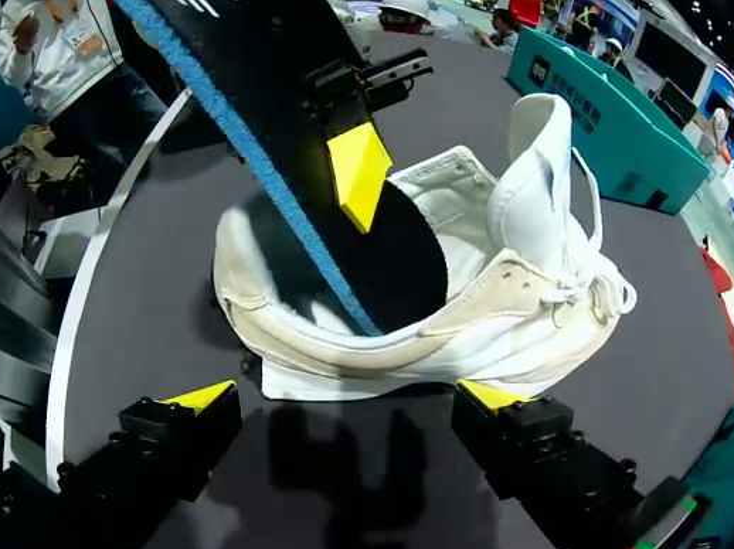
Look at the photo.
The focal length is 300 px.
Distance of the tongue located at x=534, y=167 from the lens?
A) 10cm
B) 2cm
C) 6cm
D) 3cm
A
Which is the closer of the two, the spot at x=536, y=353 or the insole located at x=313, y=222?
A) the spot at x=536, y=353
B) the insole located at x=313, y=222
B
What's the z-distance of the spot at x=438, y=449 from the camera?
A) 29cm
B) 17cm
B
Report the depth difference of the spot at x=187, y=331 with respect to the spot at x=461, y=483.
A) 6cm
B) 4cm
B
Tell me if the spot at x=418, y=514 is farther away than the spot at x=585, y=228.
A) No
B) Yes
A
Estimate the camera's range to the spot at x=313, y=72.
A) 4cm
B) 7cm
C) 14cm
C
